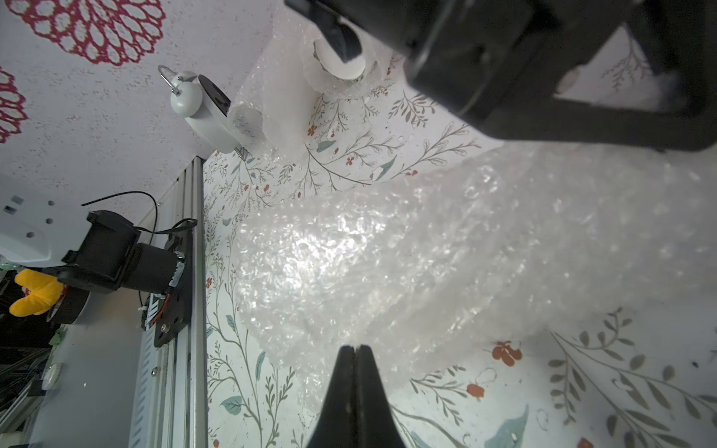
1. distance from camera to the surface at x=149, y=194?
Roughly 24.1 in from the viewpoint.
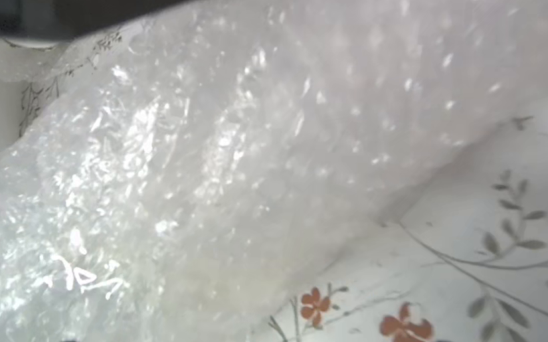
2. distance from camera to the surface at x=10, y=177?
Roughly 6.3 in from the viewpoint.
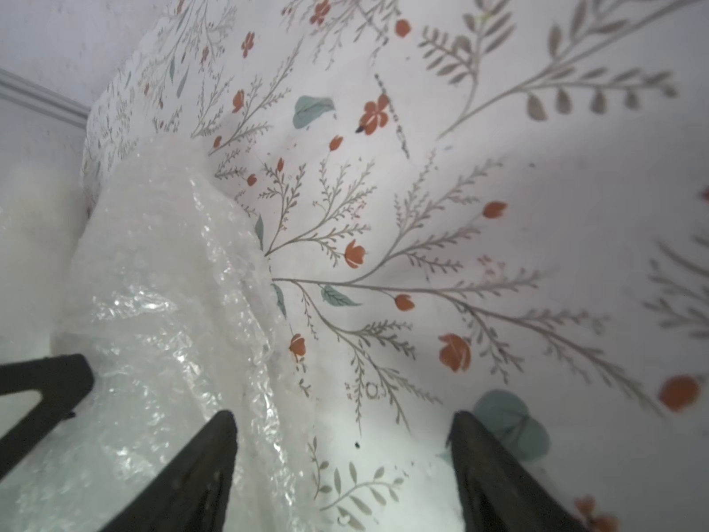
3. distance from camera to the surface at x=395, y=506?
Roughly 4.4 in from the viewpoint.
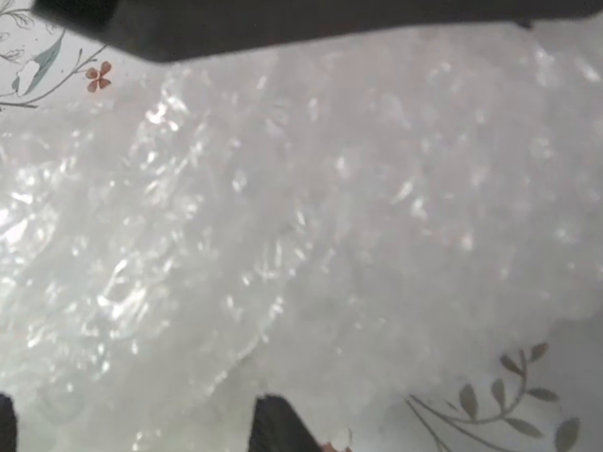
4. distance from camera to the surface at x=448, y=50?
Roughly 3.8 in from the viewpoint.
